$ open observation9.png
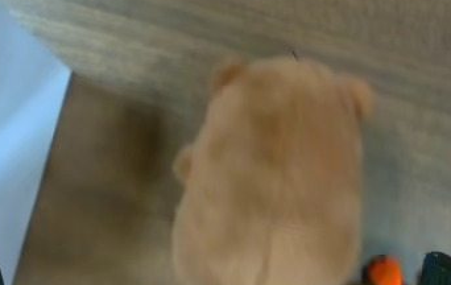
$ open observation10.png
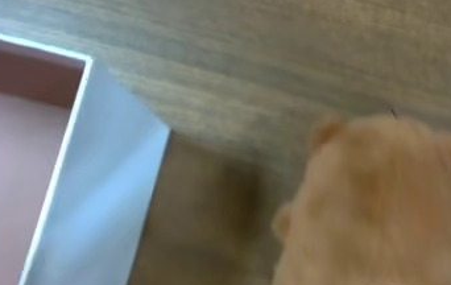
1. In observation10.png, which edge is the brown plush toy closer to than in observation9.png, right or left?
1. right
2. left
1
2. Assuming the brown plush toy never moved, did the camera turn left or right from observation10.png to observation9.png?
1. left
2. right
2
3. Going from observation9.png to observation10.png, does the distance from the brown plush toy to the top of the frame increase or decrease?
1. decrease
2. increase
2
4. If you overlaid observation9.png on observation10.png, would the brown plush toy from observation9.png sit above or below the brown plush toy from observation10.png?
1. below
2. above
2
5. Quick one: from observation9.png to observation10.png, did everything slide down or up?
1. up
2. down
2
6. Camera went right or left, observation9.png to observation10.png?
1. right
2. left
2
